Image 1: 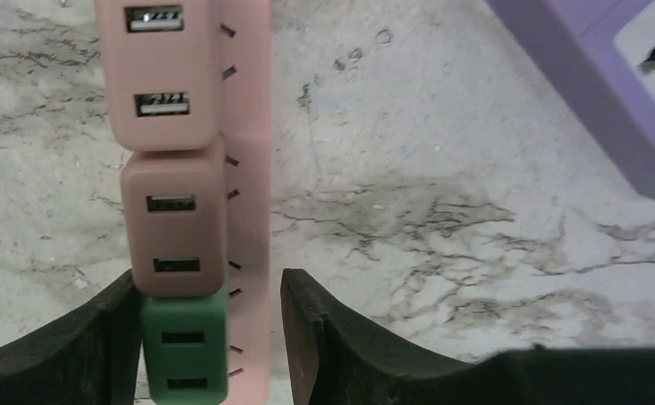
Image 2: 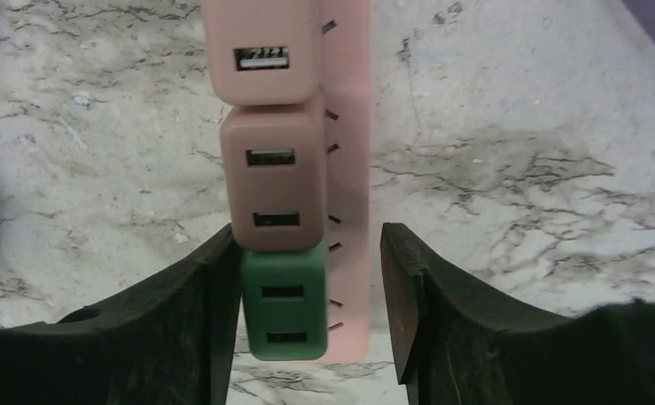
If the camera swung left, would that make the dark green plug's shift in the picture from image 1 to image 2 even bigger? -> Yes
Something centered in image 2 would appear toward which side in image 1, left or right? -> Left
